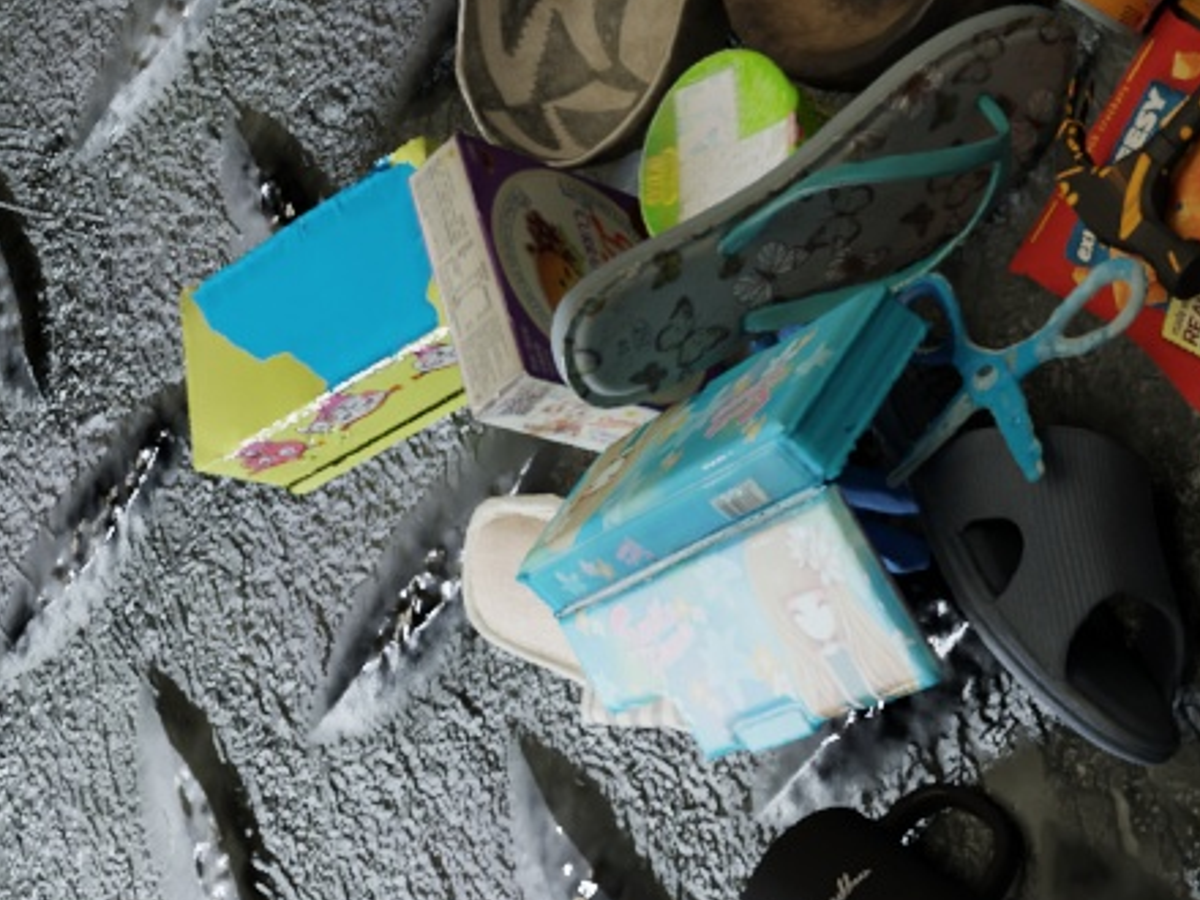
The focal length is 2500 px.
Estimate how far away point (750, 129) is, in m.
1.094
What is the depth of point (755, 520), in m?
0.998
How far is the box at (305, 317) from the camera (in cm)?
137.7
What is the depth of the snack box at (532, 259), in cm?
120.1
